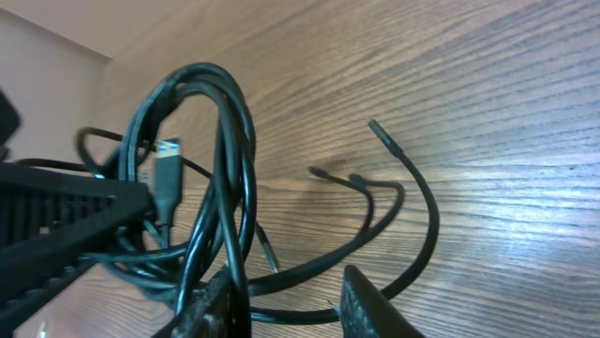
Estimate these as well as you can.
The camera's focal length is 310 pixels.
The range from the camera to the spot at 424,54 is 26.1 centimeters.
Of the spot at 46,289 and the spot at 329,96, the one with the larger depth is the spot at 329,96.
As far as I can tell, the spot at 228,134 is 10.8 centimeters from the camera.
Seen from the camera, the spot at 527,176 lies at a depth of 19.8 centimeters.
Relative to the camera, the spot at 252,101 sits at a depth of 39.7 centimeters.
